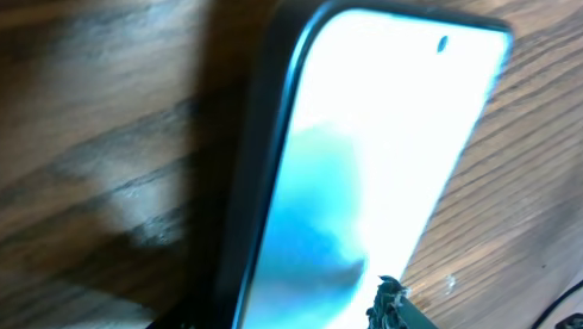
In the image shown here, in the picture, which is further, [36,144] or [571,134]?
[571,134]

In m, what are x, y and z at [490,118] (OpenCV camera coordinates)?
(0.062, -0.014, 0.123)

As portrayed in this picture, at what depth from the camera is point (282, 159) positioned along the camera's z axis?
6.7 centimetres

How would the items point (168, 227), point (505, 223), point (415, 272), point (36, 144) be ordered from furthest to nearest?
point (505, 223) → point (415, 272) → point (168, 227) → point (36, 144)

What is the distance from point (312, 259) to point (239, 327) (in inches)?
0.86

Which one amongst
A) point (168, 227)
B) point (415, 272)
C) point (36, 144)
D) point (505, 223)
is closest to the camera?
point (36, 144)

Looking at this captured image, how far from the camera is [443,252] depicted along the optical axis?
157 millimetres

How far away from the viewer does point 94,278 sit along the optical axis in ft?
0.244

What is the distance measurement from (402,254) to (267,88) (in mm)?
69

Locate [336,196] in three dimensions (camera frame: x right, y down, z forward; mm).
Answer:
(9, 7, 80)

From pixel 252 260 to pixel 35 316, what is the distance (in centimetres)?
4.3

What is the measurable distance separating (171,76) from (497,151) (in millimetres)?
118

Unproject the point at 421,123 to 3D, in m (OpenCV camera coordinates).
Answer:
(0.028, -0.009, 0.086)

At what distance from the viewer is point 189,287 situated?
90mm

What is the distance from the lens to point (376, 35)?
0.066 metres

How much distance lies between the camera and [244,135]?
7.2 cm

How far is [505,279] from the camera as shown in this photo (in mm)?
223

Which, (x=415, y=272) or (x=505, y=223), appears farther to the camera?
(x=505, y=223)

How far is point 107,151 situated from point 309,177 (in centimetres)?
3.6

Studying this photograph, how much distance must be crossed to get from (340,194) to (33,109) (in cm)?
5.6

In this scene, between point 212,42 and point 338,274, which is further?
point 338,274

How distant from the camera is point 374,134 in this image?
0.078m

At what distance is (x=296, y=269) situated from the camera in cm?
8.5
